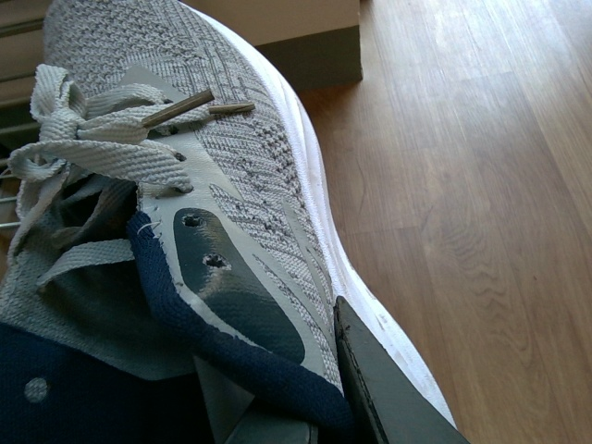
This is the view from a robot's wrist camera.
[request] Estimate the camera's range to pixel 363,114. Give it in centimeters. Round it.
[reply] 67
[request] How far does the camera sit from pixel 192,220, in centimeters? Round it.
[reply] 7
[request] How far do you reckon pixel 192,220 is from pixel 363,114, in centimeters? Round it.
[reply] 65
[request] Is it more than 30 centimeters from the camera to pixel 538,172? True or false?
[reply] True.
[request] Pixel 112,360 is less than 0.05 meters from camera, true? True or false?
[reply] False.
